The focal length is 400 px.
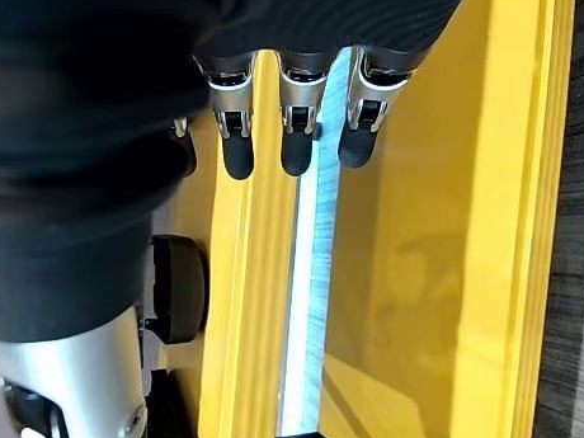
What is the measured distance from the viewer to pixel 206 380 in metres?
0.275

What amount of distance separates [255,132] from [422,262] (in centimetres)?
30.9

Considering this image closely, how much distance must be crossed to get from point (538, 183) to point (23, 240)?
1.312ft

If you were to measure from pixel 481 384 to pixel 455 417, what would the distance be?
0.055 meters

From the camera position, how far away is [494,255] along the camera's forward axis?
15.26 inches

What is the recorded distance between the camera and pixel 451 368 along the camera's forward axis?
42.5cm

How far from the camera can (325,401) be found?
0.661m

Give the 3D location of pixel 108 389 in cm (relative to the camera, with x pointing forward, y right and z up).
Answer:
(7.1, -3.4, -3.1)

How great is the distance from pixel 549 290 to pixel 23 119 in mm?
573

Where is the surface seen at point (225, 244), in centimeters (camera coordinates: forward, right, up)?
(25.9, -4.4, -1.7)

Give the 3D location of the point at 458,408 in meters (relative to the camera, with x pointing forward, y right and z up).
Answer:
(0.413, 0.172, -0.196)

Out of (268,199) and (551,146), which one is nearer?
(268,199)

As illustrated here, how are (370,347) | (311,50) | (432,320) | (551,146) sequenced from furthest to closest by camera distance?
(370,347), (432,320), (551,146), (311,50)

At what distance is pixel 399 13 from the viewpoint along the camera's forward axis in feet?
0.256

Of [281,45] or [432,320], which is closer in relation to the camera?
[281,45]

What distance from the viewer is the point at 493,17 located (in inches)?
16.16

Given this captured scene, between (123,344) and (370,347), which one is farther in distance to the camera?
(370,347)

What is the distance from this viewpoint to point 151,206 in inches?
2.38

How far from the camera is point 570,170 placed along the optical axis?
48.5 centimetres

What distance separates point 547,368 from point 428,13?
54.4 centimetres

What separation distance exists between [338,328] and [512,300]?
310mm

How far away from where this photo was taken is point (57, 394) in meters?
0.067

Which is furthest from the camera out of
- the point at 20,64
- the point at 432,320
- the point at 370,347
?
the point at 370,347
